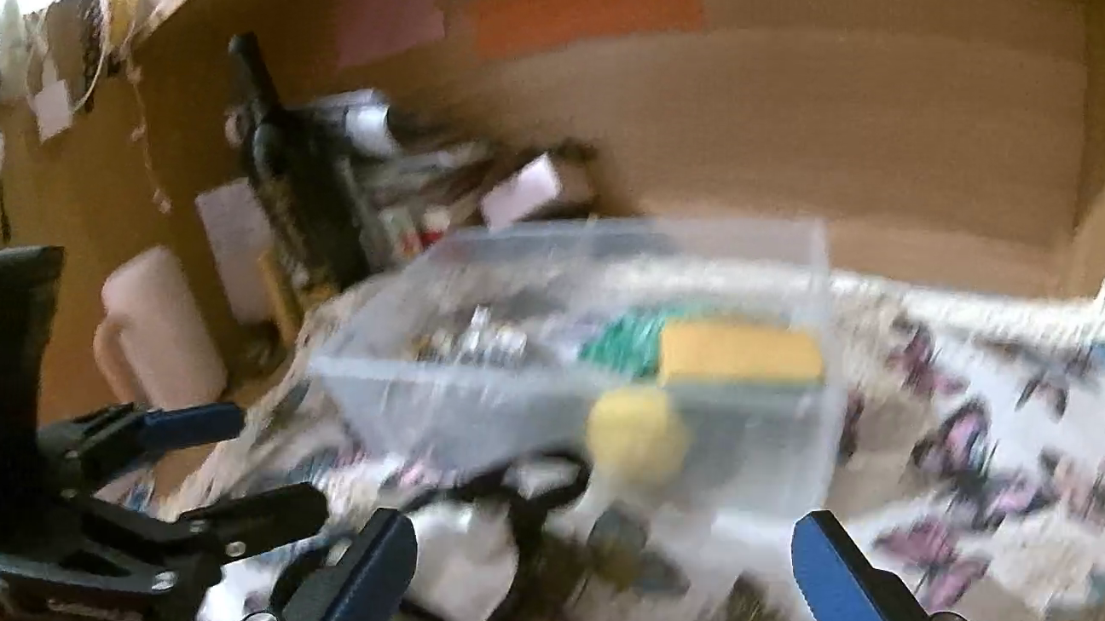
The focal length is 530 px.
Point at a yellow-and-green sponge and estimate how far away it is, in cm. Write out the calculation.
Location: (736, 362)
Opposite edges: (659, 350), (820, 353)
Size in the image = sqrt((820 - 659)^2 + (353 - 350)^2) = 161 px
Actual size ≈ 6.4 cm
Distance from the camera = focal length * actual size / size in the image = 530 * 6.4 / 161 = 21.1 cm
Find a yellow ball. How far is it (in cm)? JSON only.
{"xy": [638, 430], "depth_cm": 20.4}
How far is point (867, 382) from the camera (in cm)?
27.0
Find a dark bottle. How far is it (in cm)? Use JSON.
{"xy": [292, 166], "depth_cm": 32.8}
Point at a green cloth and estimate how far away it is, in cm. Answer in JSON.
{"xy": [625, 345], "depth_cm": 28.2}
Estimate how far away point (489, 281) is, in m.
0.394
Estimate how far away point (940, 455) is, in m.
0.221
